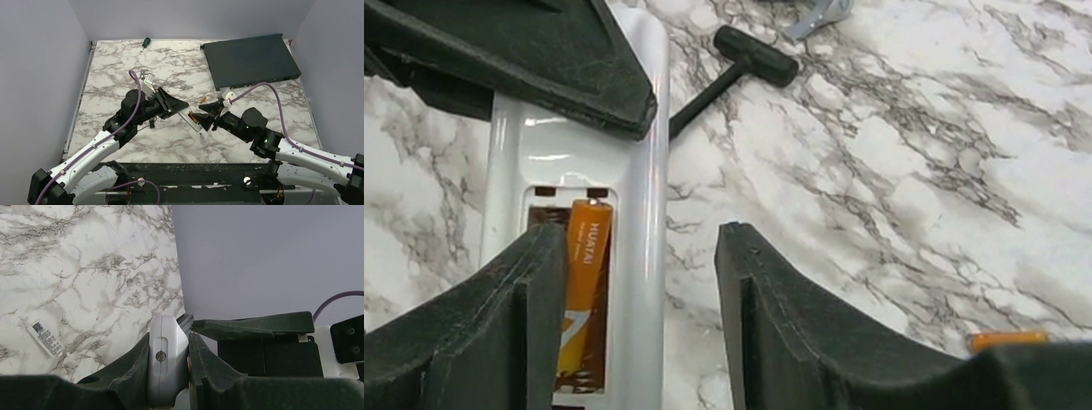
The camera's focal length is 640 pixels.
The approach depth from the fingertips to the white remote control @ (630, 250) is about 6 millimeters.
The lateral move that lines the hand up with the white remote control @ (630, 250) is 4 millimeters to the left.
